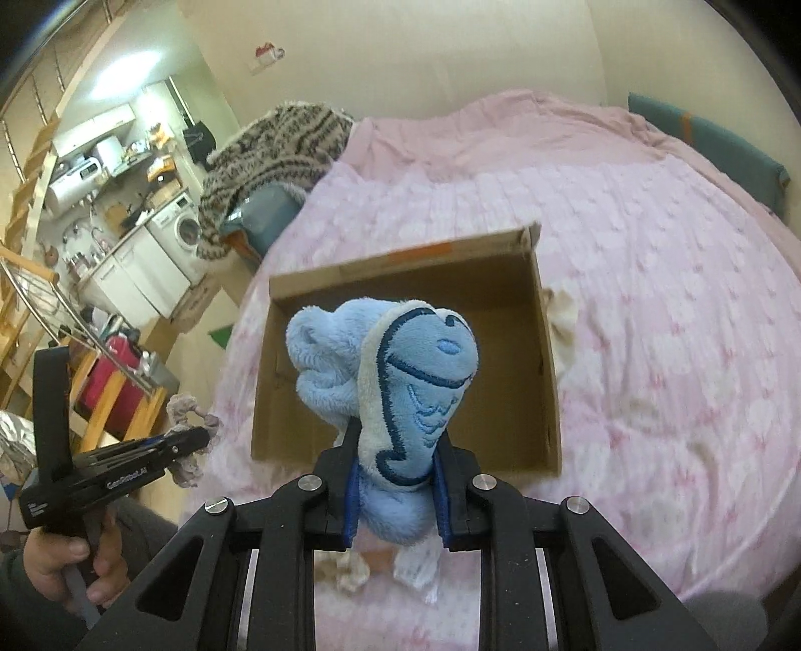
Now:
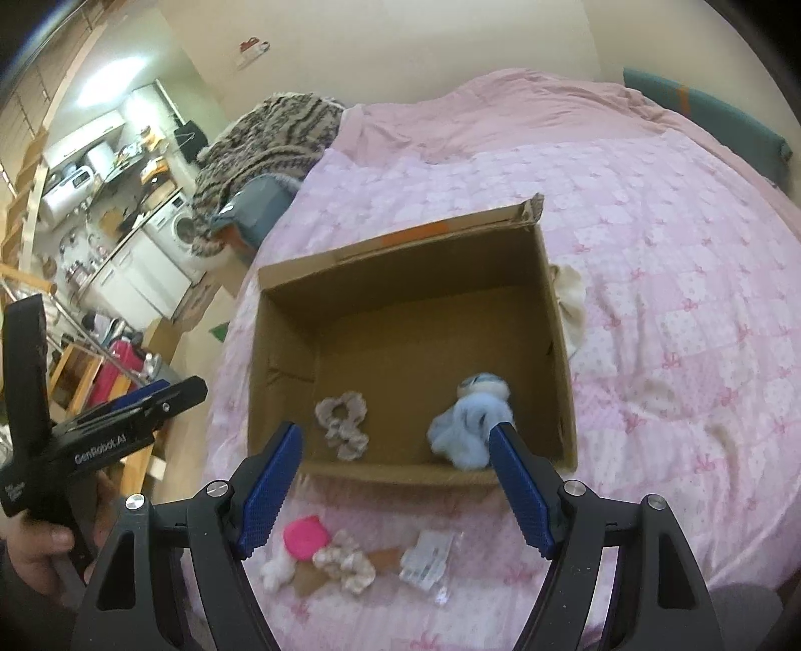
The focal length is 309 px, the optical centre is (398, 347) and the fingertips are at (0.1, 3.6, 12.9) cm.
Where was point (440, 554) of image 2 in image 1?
[432, 556]
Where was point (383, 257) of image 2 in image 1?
[388, 274]
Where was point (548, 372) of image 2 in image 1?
[538, 388]
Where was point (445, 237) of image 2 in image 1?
[448, 259]
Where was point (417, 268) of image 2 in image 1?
[421, 286]
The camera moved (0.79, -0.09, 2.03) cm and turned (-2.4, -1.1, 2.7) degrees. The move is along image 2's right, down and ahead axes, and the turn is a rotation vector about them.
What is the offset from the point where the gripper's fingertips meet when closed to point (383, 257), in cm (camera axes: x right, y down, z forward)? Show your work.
Match in image 1: (388, 274)
Lens distortion: small
With the camera's turn undone = (388, 274) rotated by (2.4, 1.1, -2.7) degrees = (390, 261)
Disparity in x = 390 - 383 = 7 px, too small to triangulate
Depth by eye ≈ 25.6 cm
Right of the camera ≈ -1.2 cm
Down from the camera ≈ -7.7 cm
Offset = (right, down, depth) - fingertips = (-1.2, -7.7, 25.6) - (0.1, 3.6, 12.9) = (-1.3, -11.3, 12.7) cm
Would closing now pinch that exact spot? no
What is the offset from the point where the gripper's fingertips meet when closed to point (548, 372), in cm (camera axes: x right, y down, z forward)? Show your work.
Match in image 1: (538, 388)
Lens distortion: small
With the camera's turn undone = (538, 388) rotated by (2.4, 1.1, -2.7) degrees = (546, 368)
Disparity in y = 368 - 372 = -4 px, too small to triangulate
Depth by eye ≈ 26.6 cm
Right of the camera ≈ 14.2 cm
Down from the camera ≈ 2.3 cm
Offset = (right, down, depth) - fingertips = (14.2, 2.3, 26.6) - (0.1, 3.6, 12.9) = (14.1, -1.3, 13.7) cm
Would closing now pinch that exact spot? no
